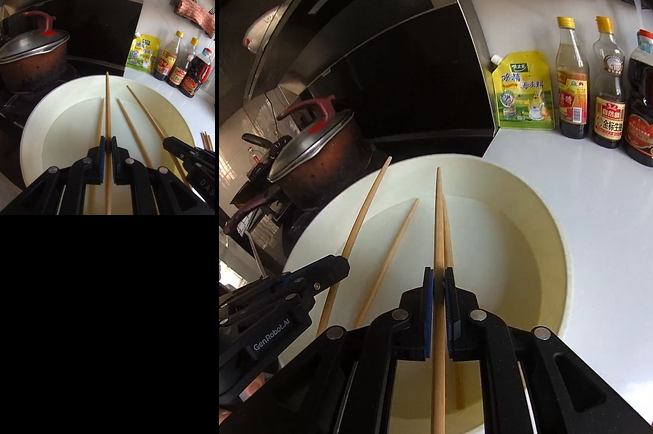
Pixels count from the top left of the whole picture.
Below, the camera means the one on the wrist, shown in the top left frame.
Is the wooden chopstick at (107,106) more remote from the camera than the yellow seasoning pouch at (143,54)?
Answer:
no
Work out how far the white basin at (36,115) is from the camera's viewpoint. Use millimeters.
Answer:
145 millimeters
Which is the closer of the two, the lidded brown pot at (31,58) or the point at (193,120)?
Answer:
the lidded brown pot at (31,58)
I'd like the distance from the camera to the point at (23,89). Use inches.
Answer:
7 inches
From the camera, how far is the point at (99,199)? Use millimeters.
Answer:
120 millimeters
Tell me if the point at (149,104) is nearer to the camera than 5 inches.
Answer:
no
